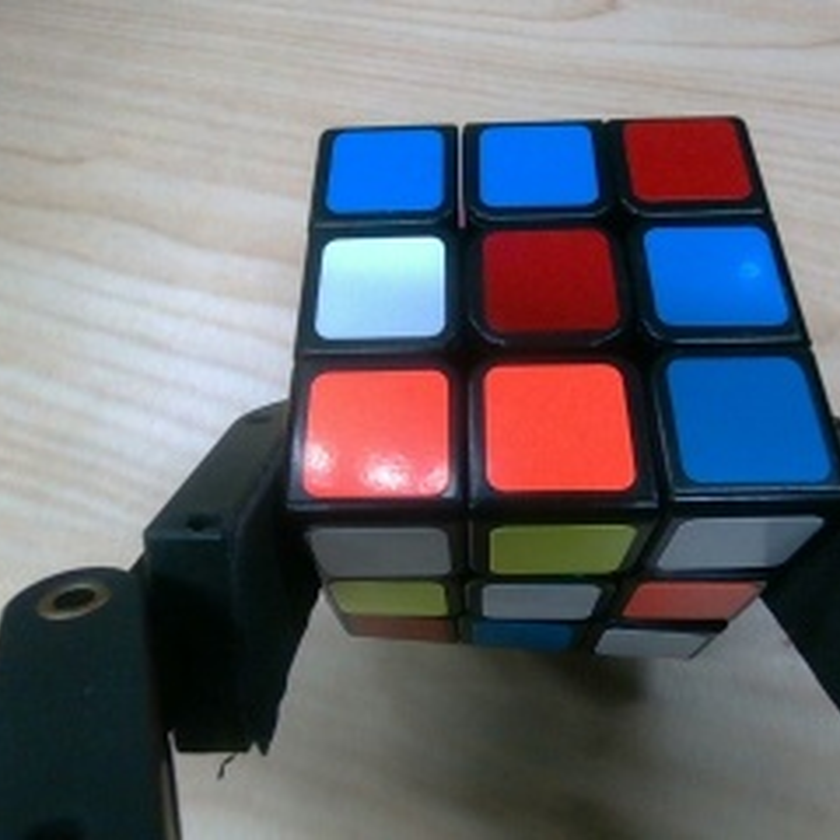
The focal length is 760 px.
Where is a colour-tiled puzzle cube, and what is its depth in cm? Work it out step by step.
Pixel: (568, 463)
Endpoints: (295, 388), (820, 388)
Size in the image = 820 - 295 = 525 px
Physical size ≈ 4.9 cm
Distance from the camera = focal length × physical size / size in the image = 760 × 4.9 / 525 = 7.1 cm
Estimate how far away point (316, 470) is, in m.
0.069
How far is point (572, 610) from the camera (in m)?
0.088
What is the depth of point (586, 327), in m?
0.074
